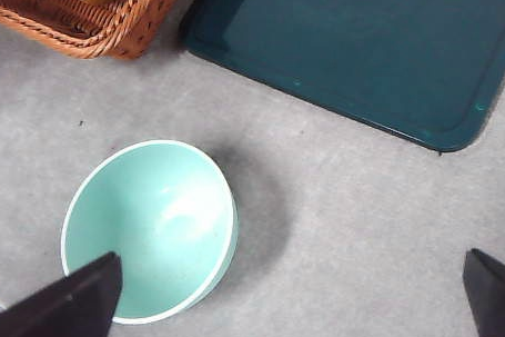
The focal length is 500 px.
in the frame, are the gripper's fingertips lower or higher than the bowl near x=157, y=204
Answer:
lower
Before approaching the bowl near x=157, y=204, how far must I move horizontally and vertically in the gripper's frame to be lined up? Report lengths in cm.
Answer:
left 10.7 cm, down 11.2 cm
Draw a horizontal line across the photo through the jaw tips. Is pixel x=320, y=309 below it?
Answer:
yes
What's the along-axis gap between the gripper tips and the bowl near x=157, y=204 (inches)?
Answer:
around 9.7 in
